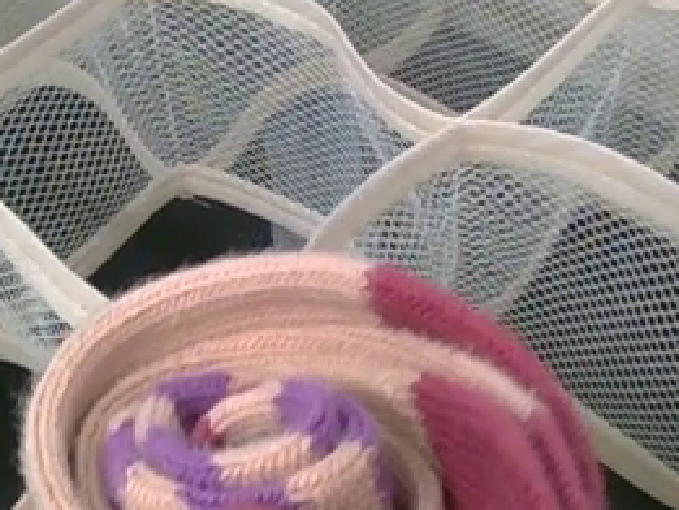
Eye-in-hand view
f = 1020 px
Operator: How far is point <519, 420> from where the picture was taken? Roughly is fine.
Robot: From the viewpoint of this photo, point <519, 420> is 11 cm away.
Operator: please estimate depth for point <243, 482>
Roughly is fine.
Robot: From the viewpoint of this photo, point <243, 482> is 10 cm away.
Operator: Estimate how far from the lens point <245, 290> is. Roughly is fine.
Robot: In camera coordinates, point <245, 290> has a depth of 12 cm.
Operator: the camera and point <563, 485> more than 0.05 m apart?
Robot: Yes.
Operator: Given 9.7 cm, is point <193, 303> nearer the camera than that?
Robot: No.
